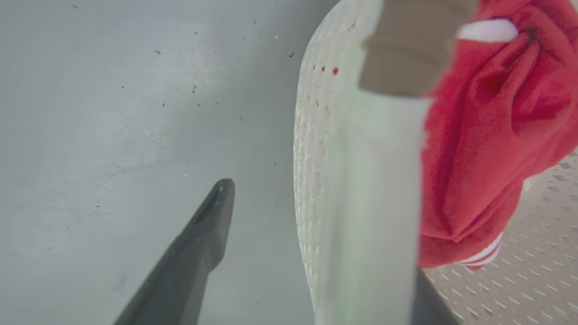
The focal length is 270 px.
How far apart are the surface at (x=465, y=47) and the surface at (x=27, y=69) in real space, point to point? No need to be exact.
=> ~25 centimetres.
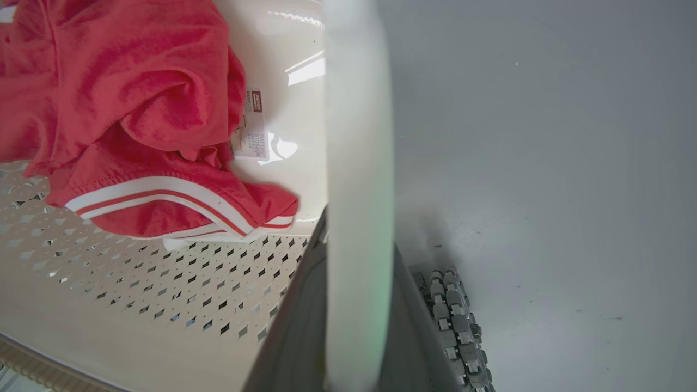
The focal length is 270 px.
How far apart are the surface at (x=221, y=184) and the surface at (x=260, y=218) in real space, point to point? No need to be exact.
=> ~4 centimetres.
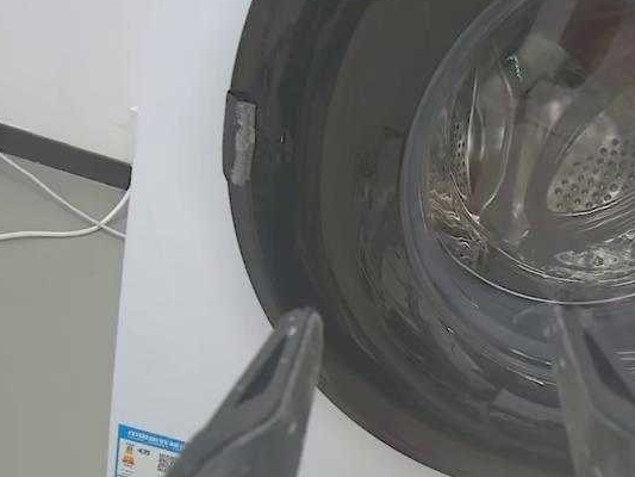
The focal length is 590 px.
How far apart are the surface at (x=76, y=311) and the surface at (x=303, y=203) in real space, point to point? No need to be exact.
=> ~61 centimetres.
